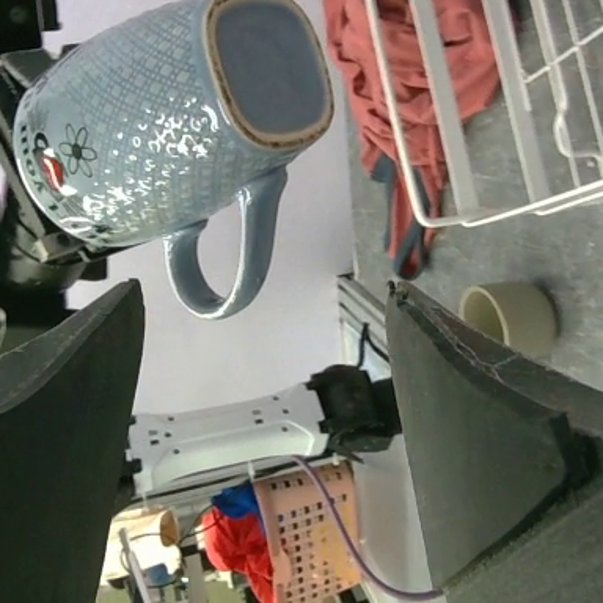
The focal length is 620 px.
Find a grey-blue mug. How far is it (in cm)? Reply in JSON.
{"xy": [178, 115], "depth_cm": 15.1}
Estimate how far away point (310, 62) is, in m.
0.17
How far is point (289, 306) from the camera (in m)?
0.97
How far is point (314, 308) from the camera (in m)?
0.99
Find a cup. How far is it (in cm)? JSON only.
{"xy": [509, 311], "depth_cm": 45.4}
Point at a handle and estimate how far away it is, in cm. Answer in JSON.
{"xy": [258, 198], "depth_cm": 17.2}
